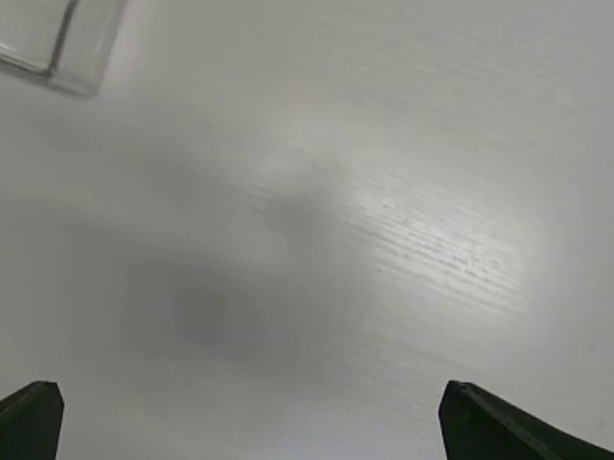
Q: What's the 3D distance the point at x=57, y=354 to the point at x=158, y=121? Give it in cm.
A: My estimate is 13.3 centimeters.
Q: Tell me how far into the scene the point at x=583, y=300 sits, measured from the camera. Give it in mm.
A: It's roughly 332 millimeters from the lens.
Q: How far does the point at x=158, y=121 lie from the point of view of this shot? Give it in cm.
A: I'd estimate 32.7 centimeters.
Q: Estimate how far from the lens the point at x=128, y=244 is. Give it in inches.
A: 13.0 inches from the camera.
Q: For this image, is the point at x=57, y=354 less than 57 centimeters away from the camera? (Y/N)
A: Y
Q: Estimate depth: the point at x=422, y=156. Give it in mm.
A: That's 329 millimeters.
